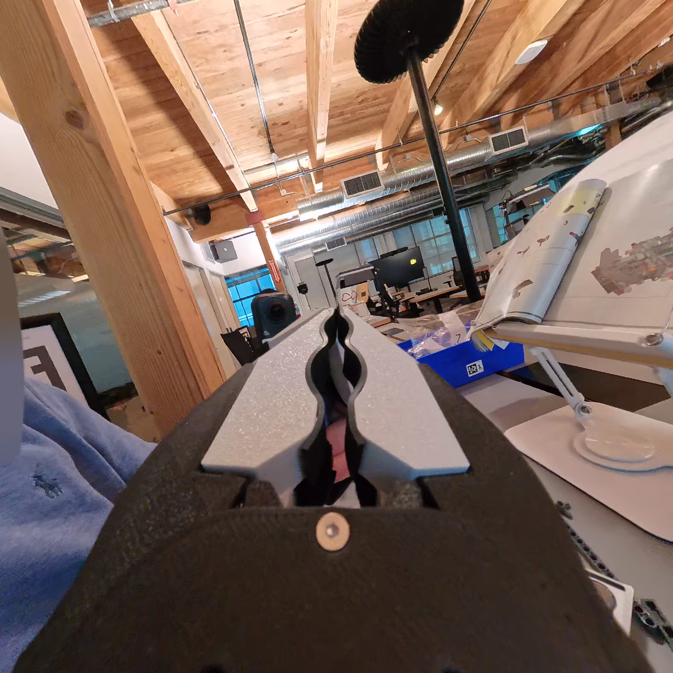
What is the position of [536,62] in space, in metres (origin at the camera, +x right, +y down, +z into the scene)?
(2.977, -4.071, 4.196)

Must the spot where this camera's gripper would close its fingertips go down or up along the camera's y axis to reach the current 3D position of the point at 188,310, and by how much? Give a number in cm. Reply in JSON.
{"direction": "up", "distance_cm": 6.2}

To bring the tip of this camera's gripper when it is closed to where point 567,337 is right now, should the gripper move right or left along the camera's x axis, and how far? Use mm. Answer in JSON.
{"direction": "right", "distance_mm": 246}

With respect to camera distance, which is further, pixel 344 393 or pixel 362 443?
pixel 344 393

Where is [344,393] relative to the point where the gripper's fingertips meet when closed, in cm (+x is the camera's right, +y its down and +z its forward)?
(0.5, 5.5, 4.4)

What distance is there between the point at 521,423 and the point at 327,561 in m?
0.519

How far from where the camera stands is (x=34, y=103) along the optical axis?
2.202ft

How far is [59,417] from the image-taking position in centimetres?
29.0

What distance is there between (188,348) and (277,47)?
3.350 m

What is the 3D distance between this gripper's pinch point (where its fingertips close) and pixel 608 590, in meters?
0.296

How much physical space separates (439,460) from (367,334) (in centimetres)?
5.4

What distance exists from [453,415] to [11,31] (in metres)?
1.210

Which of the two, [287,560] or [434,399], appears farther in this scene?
[434,399]

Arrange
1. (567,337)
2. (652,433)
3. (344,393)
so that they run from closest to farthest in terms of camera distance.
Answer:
(344,393) → (567,337) → (652,433)

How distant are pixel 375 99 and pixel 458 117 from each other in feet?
5.599

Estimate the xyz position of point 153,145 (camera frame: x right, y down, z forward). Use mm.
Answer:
(-2148, -2238, 3305)

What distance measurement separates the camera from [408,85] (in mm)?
3474

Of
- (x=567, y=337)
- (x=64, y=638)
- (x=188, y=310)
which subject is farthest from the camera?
(x=188, y=310)

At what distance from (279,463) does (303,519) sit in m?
0.017

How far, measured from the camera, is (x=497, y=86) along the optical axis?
3780mm

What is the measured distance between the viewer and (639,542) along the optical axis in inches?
9.84

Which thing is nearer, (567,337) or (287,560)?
(287,560)

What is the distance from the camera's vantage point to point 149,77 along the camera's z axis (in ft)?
8.251

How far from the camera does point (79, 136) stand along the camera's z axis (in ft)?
2.248

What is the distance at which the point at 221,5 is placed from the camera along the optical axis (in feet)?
7.150

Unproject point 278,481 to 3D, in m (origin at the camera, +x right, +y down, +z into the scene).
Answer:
(-0.014, 0.035, 0.067)

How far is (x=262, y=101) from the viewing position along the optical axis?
3.234 meters
